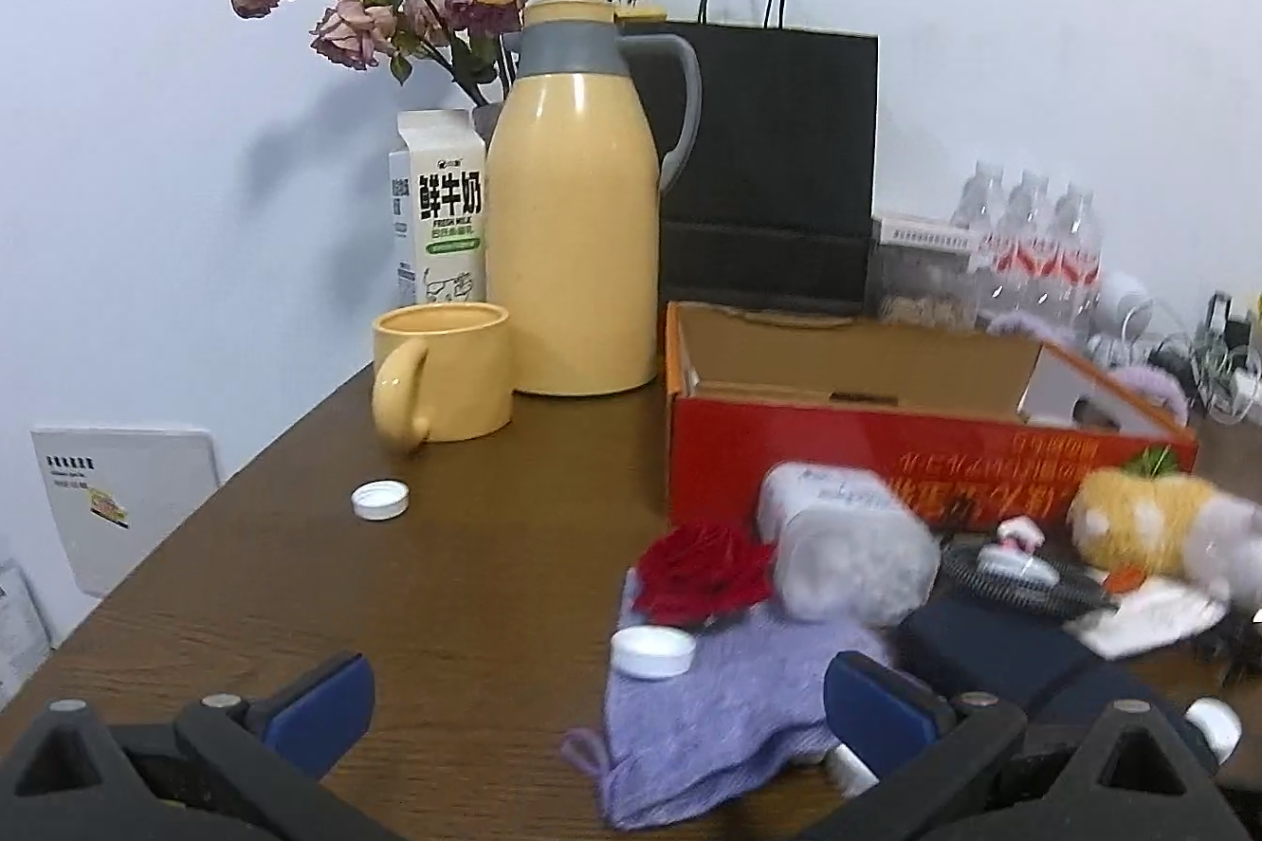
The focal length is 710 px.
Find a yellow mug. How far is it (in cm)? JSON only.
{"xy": [444, 382], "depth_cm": 44.8}
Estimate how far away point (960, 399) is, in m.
0.55
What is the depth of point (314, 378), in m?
0.85
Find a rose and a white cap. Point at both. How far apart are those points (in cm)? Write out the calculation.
Rose: pixel (702, 571), depth ≈ 27.0 cm
White cap: pixel (649, 652), depth ≈ 24.7 cm
Offset across the image ≈ 3.4 cm
Depth offset = 27.0 - 24.7 = 2.3 cm
Straight-line distance = √(offset across the image² + depth offset²) = √(3.4² + 2.3²) = 4.1 cm
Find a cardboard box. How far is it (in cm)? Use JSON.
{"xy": [1002, 426], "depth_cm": 32.4}
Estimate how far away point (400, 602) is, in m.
0.30
